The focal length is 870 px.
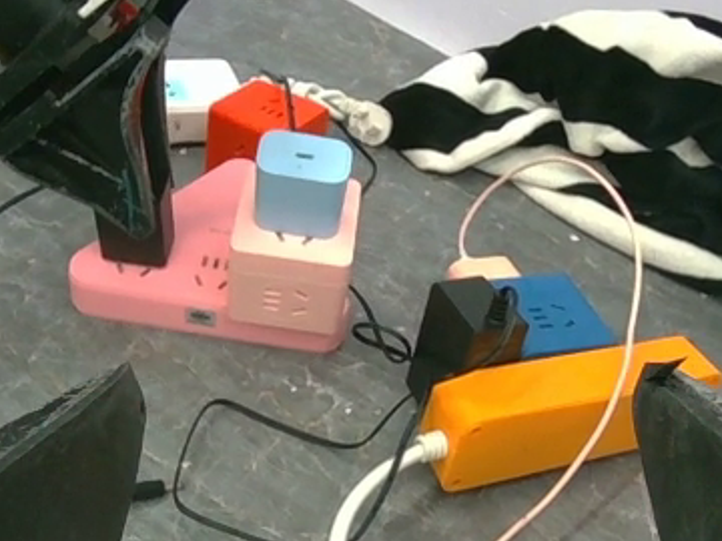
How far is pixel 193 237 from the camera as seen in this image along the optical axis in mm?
488

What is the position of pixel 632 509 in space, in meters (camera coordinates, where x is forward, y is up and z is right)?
(0.430, -0.121, 0.138)

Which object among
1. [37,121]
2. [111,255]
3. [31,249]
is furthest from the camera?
[31,249]

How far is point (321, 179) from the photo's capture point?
0.391 meters

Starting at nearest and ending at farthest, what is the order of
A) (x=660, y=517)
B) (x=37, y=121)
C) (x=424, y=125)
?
(x=660, y=517)
(x=37, y=121)
(x=424, y=125)

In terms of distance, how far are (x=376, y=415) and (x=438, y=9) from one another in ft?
1.756

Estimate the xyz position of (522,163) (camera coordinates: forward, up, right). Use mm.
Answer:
(649, 81, 122)

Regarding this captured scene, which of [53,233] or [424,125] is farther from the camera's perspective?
[424,125]

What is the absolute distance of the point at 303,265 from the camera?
1.369 feet

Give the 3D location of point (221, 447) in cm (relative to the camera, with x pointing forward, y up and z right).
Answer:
(42.2, -8.6, -6.7)

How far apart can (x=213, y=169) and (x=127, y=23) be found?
185 mm

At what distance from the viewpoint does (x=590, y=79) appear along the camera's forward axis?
60.8cm

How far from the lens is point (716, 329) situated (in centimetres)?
56.2

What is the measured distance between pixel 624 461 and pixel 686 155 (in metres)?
0.242

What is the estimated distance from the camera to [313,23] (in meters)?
0.852

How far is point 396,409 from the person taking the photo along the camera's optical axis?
0.455 metres

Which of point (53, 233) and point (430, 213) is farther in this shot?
point (430, 213)

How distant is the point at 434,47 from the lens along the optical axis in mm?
884

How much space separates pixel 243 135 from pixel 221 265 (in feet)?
0.393

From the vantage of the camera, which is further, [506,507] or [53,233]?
[53,233]

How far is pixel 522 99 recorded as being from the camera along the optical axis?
68.1cm

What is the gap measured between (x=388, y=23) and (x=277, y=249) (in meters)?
0.568

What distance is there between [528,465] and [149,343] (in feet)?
0.686
